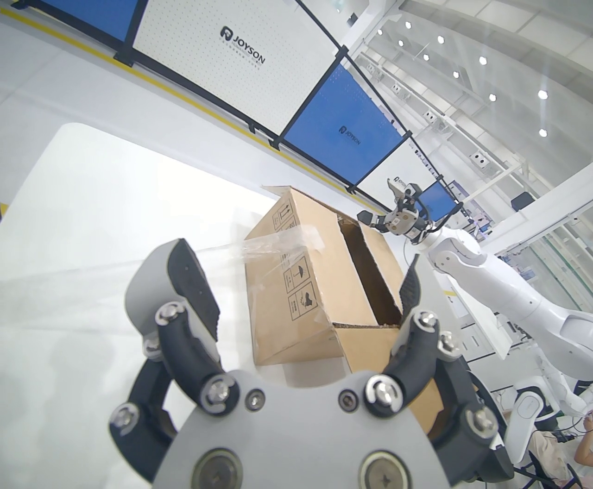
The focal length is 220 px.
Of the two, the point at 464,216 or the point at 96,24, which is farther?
the point at 464,216

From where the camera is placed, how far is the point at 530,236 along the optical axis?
13.625 ft

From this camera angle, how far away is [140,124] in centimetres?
134.5

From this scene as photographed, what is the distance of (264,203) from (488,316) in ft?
6.448

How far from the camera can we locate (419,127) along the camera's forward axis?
5.523 meters

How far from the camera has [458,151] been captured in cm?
548.5

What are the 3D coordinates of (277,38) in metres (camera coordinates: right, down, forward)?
(-0.208, -1.729, 1.761)

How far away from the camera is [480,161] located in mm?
5191

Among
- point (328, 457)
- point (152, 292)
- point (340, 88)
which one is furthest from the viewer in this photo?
point (340, 88)

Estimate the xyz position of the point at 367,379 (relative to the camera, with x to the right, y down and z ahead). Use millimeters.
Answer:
(18, 37, 60)

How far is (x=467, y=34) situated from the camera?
399.1cm

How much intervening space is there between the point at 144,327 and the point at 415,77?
24.444ft

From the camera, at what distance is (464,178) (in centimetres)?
541.6

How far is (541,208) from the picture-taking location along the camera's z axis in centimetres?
403.4

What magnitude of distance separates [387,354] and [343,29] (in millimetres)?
5891

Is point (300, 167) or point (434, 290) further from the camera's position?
point (300, 167)

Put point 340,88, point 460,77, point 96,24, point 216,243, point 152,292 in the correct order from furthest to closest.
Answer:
point 460,77 > point 340,88 > point 96,24 > point 216,243 > point 152,292

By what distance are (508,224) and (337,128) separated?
4.507 m

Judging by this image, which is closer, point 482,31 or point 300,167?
point 300,167

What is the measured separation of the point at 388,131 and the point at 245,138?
178.6cm

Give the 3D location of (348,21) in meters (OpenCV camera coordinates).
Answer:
(0.901, -4.401, 4.069)

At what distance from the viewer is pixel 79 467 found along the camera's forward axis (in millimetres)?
163

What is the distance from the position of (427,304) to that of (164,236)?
14.74 inches
